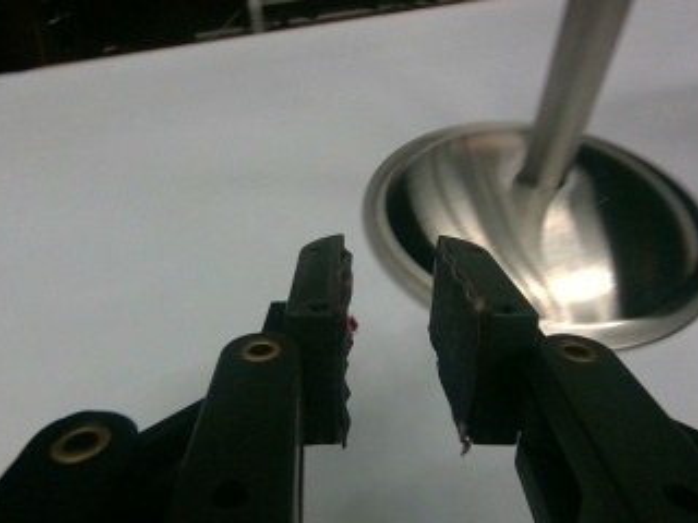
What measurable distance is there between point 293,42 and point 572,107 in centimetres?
24.3

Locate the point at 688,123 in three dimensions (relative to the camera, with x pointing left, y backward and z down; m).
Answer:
(-0.183, -0.255, -0.075)

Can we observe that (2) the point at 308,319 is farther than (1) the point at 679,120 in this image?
No

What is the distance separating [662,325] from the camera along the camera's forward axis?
0.16 m

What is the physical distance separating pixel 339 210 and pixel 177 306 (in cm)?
8.0

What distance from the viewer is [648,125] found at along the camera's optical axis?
0.26 m

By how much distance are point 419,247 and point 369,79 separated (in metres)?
0.16

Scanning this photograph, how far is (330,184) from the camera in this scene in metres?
0.23

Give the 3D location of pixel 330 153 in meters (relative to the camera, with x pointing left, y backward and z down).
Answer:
(0.010, -0.244, -0.056)

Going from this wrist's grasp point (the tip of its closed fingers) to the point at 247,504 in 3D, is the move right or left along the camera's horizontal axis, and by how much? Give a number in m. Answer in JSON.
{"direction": "left", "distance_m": 0.019}

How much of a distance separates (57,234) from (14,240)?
1.8 centimetres

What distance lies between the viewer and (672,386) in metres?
0.15

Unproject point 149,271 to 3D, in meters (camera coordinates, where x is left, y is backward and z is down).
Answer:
(0.080, -0.188, 0.004)

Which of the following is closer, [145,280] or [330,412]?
[330,412]

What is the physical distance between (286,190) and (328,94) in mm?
95

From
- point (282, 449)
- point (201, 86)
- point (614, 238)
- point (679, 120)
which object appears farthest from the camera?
point (201, 86)

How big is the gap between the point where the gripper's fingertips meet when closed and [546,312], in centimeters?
7.9

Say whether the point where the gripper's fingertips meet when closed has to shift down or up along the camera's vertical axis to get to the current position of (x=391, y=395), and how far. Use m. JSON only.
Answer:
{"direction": "down", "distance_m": 0.036}

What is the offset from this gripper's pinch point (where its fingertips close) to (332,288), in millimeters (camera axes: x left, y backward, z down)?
(12, 35, -2)

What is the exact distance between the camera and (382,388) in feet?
0.49

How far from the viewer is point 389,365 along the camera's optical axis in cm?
15.6

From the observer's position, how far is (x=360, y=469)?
5.24 inches

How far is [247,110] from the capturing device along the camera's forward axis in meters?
0.28

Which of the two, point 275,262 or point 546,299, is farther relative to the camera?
point 275,262

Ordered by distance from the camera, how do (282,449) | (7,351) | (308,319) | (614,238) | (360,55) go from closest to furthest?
(282,449) < (308,319) < (7,351) < (614,238) < (360,55)

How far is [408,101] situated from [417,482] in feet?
0.71

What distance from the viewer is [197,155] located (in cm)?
24.6
